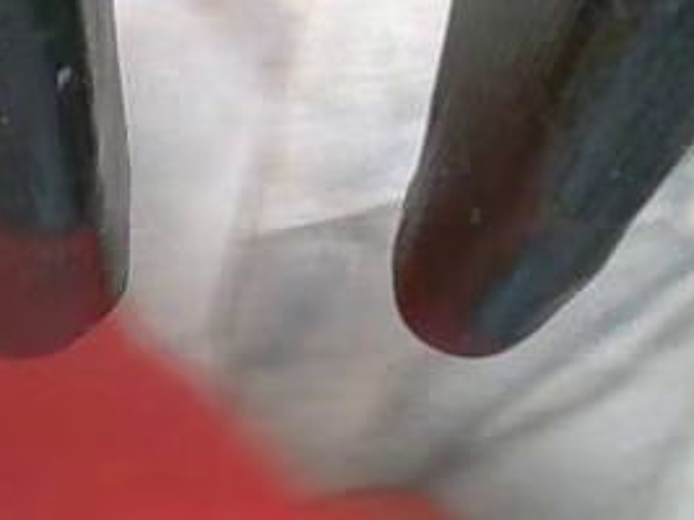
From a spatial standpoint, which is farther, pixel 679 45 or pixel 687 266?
pixel 687 266

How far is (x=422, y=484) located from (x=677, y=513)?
0.803 ft

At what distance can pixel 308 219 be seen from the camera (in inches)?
30.83

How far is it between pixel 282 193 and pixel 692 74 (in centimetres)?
70.9

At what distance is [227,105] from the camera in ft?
2.409

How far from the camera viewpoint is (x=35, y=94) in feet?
0.202

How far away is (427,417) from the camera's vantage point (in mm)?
873

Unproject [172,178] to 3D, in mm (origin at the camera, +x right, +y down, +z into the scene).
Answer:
(-127, -59, 742)

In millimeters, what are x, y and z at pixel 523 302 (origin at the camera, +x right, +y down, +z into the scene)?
(15, 4, 90)

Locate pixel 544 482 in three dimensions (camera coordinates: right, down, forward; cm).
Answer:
(16.9, 19.5, 92.2)

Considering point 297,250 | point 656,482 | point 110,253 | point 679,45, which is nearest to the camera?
point 679,45

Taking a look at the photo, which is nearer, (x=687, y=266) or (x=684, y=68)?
(x=684, y=68)

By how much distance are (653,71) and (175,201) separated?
0.701 m

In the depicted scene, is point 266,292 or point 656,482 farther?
point 656,482

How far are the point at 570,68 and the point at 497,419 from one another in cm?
84.5

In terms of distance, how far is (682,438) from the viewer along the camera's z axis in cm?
94.1

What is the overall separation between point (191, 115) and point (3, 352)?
652mm

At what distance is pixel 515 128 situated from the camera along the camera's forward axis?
7.3cm

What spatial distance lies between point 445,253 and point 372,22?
2.207 ft

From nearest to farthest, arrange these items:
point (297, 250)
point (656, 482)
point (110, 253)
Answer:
point (110, 253)
point (297, 250)
point (656, 482)

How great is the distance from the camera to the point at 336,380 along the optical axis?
0.841m

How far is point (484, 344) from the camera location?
0.319 ft

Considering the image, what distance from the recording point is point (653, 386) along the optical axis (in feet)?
3.009
